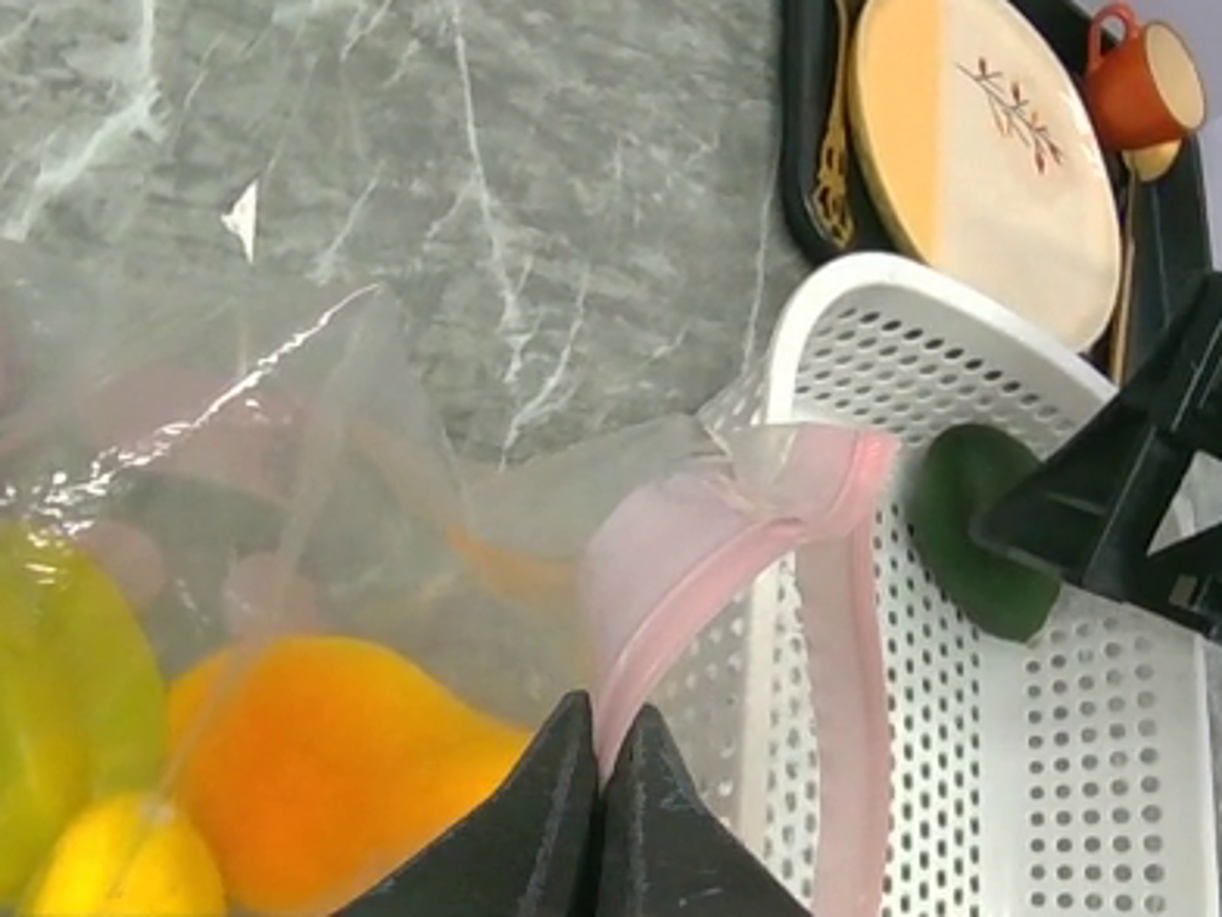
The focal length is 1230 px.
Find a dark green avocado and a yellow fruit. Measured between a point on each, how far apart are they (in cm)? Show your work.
Dark green avocado: at (971, 463), depth ≈ 48.8 cm
Yellow fruit: at (132, 862), depth ≈ 22.3 cm
Difference across the image ≈ 24.1 cm
Depth difference = 48.8 − 22.3 = 26.5 cm
Total distance = √(difference across the image² + depth difference²) = √(24.1² + 26.5²) = 35.8 cm
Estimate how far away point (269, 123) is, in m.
0.374
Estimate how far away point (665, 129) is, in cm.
48.3
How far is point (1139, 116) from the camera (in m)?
0.666
